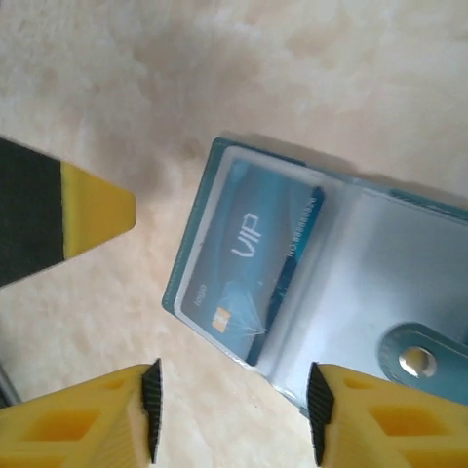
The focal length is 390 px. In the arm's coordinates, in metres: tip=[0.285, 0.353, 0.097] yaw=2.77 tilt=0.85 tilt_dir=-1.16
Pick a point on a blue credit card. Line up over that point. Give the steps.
Blue credit card: at (265, 214)
Going straight down, the gripper lands at: (349, 344)
Error right in the image ≈ -0.036 m
Error up in the image ≈ 0.056 m
Image right, in the arm's axes = (cos(yaw), sin(yaw)) = (cos(2.77), sin(2.77)) = (-0.932, 0.363)
Image up, in the arm's axes = (-sin(yaw), cos(yaw)) = (-0.363, -0.932)
Move = error right · image right + error up · image up = -0.036 · (-0.932, 0.363) + 0.056 · (-0.363, -0.932) = (0.013, -0.065) m
Goal = tip + move = (0.285, 0.353) + (0.013, -0.065) = (0.298, 0.288) m
Distance to move = √(0.013² + (-0.065)²) = 0.066 m
Lined up to begin with (within 0.02 m)? 0.066 ≥ 0.02, so no
